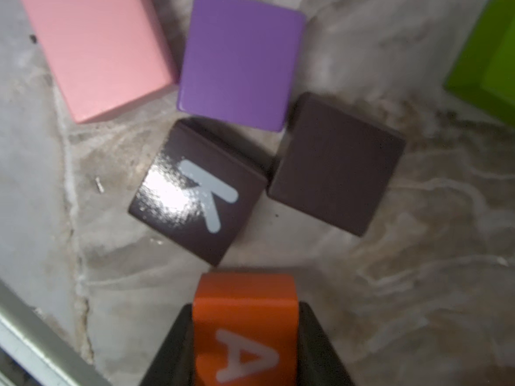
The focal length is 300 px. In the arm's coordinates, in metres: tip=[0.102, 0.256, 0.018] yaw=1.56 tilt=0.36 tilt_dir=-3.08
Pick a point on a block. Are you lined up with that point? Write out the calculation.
Block: at (245, 355)
Going straight down, the gripper lands at: (248, 319)
Offset right in the image ≈ 0.000 m
Offset up in the image ≈ -0.001 m
Image right, in the arm's axes = (cos(yaw), sin(yaw)) = (cos(1.56), sin(1.56)) = (0.011, 1.000)
Image up, in the arm's axes = (-sin(yaw), cos(yaw)) = (-1.000, 0.011)
Move = offset right · image right + offset up · image up = 0.000 · (0.011, 1.000) + (-0.001) · (-1.000, 0.011) = (0.001, 0.000) m
New position = tip + move = (0.102, 0.256) + (0.001, 0.000) = (0.103, 0.256) m
Distance to move = √(0.001² + 0.000²) = 0.001 m
Lined up (within 0.02 m)? 0.001 < 0.02, so yes
